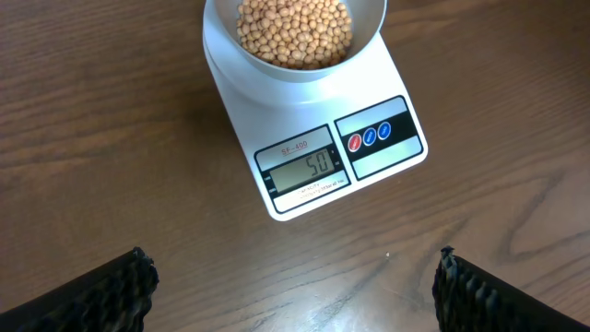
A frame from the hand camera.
the display at (312, 166) lateral offset from jaws:
1.2 cm right
the display at (312, 166) forward separation from the jaw tips along the approach axis:
15.5 cm
the white scale at (323, 148) z-depth:
25.2 cm
L/R offset from the fingertips to the white scale at (323, 148):
2.2 cm right
